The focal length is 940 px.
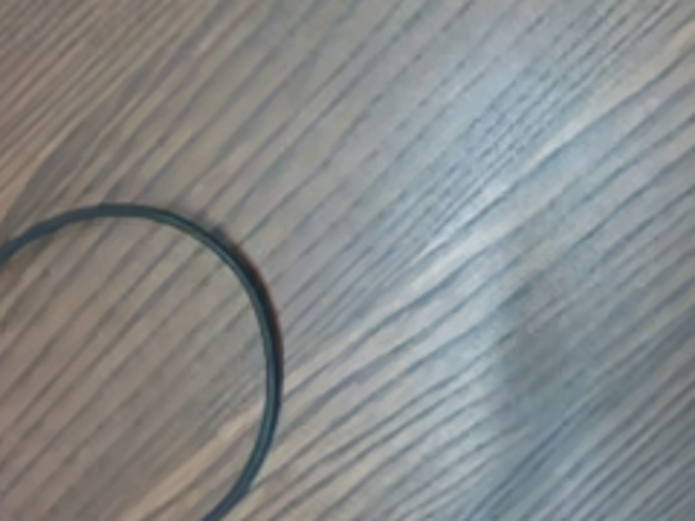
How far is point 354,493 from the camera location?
327 mm

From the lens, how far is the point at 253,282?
0.337 metres

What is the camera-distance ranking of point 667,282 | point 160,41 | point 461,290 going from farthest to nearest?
point 160,41 > point 461,290 > point 667,282

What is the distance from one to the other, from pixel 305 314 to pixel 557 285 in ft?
0.287

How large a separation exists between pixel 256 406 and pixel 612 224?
0.453 ft

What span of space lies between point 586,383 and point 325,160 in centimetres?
11.6

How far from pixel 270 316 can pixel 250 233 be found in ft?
0.099

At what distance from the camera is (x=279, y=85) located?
0.333m

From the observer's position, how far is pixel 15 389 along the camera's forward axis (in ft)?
1.198

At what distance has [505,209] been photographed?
310mm

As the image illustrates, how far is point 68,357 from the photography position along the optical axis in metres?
0.359

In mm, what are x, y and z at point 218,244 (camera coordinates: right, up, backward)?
(-44, 6, -337)

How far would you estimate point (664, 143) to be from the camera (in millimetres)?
294

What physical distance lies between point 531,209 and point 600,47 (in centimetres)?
5.8

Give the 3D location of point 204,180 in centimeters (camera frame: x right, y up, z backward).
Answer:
(-5.0, 2.9, -34.2)

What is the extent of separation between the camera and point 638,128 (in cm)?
29.6

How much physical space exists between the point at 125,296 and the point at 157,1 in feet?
0.353

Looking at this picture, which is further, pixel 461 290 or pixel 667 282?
pixel 461 290

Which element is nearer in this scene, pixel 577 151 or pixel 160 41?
pixel 577 151

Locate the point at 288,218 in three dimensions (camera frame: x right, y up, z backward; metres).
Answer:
(-0.020, 0.015, -0.333)

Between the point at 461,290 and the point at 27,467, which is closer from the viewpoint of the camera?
the point at 461,290

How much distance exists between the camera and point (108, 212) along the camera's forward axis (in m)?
0.352

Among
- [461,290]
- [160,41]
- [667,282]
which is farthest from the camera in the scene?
[160,41]
